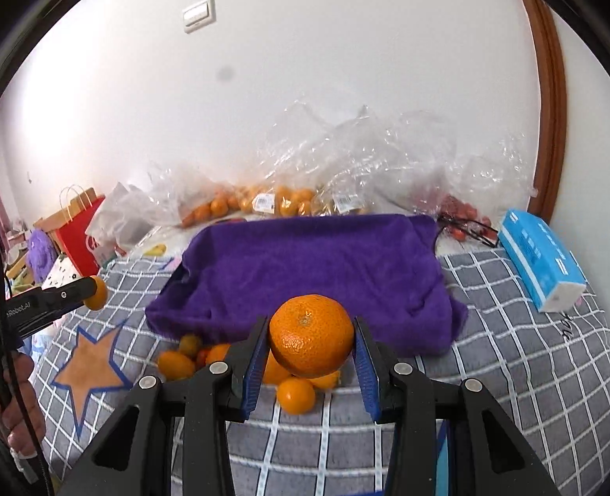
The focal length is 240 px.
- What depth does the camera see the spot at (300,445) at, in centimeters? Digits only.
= 14.1
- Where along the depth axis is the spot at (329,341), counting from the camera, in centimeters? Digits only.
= 9.3
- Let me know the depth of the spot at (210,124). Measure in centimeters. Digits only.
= 49.0
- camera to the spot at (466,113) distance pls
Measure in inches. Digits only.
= 14.3
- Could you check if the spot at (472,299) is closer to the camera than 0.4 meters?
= yes
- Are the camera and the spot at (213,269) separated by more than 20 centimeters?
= yes
